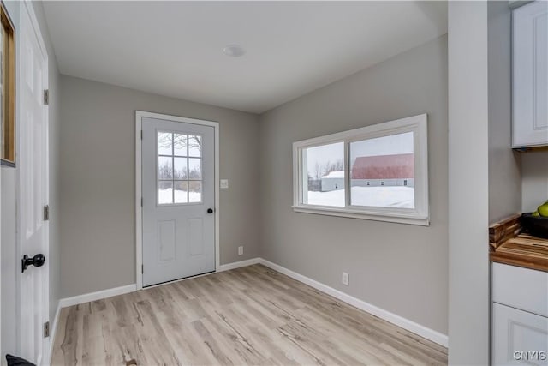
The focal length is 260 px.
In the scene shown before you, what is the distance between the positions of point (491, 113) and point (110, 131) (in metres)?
3.36

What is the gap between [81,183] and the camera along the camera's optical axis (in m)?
2.80

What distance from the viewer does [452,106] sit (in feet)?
4.33

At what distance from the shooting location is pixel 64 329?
7.48 ft

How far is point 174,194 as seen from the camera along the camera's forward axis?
3387mm

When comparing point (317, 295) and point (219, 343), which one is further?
point (317, 295)

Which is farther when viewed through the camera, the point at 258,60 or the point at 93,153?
the point at 93,153

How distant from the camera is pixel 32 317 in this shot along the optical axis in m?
1.42

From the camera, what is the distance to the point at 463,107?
1.28 meters

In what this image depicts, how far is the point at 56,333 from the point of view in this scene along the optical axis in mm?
2227

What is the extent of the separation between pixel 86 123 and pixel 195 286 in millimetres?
2211

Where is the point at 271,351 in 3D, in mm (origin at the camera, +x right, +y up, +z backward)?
(-23, -1261, -1984)

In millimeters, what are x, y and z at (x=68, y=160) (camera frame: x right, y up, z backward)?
(-2127, 230, -2727)

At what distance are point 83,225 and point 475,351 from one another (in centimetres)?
338

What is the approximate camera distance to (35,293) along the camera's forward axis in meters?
1.50

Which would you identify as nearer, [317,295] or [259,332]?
[259,332]

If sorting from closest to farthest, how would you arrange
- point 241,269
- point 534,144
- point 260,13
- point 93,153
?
1. point 534,144
2. point 260,13
3. point 93,153
4. point 241,269

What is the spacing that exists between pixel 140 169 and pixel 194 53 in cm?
156

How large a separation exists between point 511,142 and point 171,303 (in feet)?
10.2

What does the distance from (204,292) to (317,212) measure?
5.26 feet

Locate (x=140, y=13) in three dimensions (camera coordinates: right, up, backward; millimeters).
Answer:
(-891, 1135, -1768)

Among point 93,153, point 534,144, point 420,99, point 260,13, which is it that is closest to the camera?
point 534,144

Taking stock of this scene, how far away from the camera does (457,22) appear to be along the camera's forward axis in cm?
128
